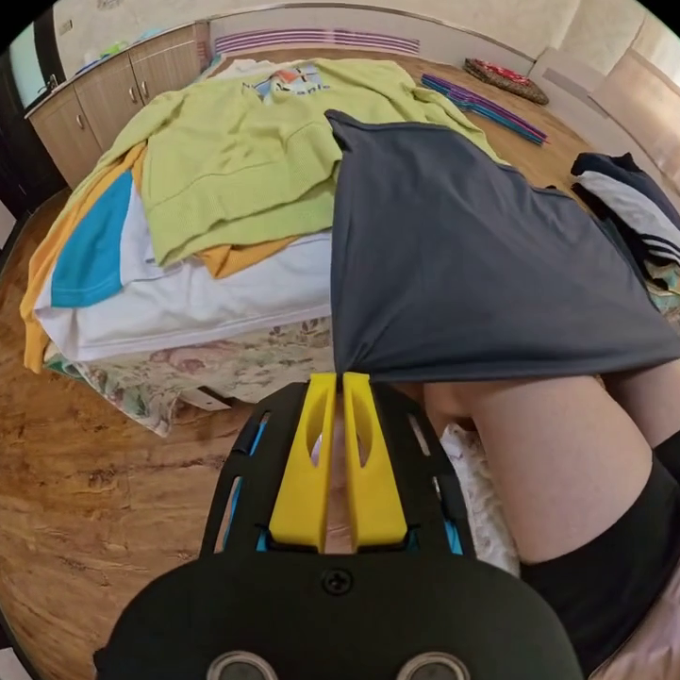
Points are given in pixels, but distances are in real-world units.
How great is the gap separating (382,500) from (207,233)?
10.58 inches

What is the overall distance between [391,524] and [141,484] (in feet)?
3.134

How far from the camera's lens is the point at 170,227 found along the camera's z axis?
0.740 feet

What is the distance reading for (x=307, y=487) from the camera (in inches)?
2.68

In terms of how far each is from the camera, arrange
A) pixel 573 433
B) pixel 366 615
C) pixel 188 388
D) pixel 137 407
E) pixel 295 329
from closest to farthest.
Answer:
pixel 366 615, pixel 573 433, pixel 295 329, pixel 137 407, pixel 188 388

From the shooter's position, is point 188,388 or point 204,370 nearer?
point 204,370

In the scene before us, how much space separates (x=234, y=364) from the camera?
332mm

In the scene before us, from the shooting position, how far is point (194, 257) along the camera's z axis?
24.8 cm

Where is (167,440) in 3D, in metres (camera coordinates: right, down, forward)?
(-0.548, 0.297, 0.691)

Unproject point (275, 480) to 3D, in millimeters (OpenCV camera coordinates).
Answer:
(-19, 41, 69)

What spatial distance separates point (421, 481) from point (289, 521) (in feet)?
0.131

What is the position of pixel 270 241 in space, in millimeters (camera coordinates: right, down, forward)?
(-70, -100, 257)

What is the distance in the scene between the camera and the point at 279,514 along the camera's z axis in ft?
0.196

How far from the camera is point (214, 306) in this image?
9.46 inches

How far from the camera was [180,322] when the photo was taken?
0.238 metres

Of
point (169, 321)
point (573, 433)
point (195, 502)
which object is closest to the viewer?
point (573, 433)

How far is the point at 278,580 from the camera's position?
1.56 inches

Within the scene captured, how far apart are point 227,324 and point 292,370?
0.171 metres

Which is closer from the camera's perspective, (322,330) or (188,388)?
(322,330)

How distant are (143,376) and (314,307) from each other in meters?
0.288

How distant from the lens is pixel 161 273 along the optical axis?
238 millimetres

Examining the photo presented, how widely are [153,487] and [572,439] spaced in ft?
3.256

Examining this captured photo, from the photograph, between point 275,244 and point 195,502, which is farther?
point 195,502
